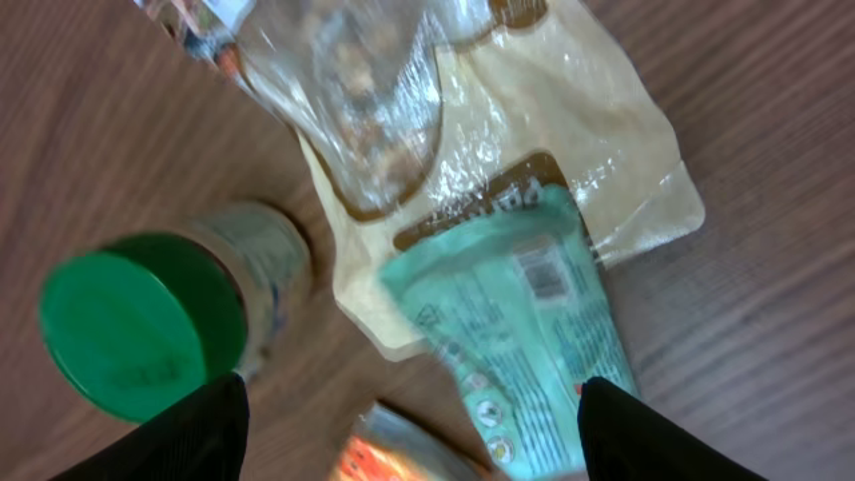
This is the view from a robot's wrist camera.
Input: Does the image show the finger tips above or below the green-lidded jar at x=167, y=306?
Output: below
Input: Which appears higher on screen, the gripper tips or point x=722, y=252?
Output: point x=722, y=252
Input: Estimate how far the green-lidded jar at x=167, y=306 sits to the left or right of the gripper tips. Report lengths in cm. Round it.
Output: 8 to the left
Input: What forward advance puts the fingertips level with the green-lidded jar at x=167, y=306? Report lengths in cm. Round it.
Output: 4
